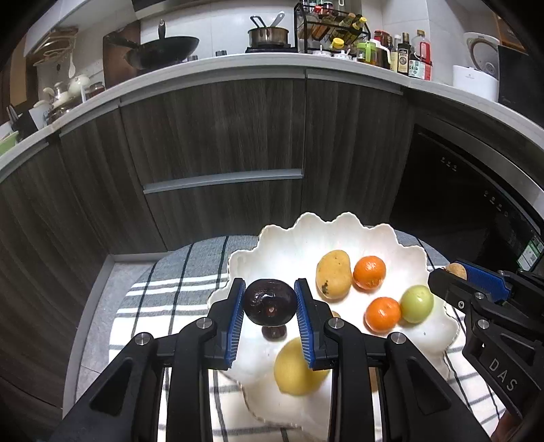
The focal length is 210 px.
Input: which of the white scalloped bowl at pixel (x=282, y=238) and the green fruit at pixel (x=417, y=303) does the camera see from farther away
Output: the white scalloped bowl
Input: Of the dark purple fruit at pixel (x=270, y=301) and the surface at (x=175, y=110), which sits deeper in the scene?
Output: the surface at (x=175, y=110)
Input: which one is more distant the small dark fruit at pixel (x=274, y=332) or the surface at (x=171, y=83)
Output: the surface at (x=171, y=83)
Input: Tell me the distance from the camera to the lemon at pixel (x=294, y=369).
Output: 6.1 inches
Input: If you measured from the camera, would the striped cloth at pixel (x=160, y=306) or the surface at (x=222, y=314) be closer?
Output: the surface at (x=222, y=314)
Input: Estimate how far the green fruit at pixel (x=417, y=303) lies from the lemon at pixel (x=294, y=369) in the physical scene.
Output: 6.2 inches
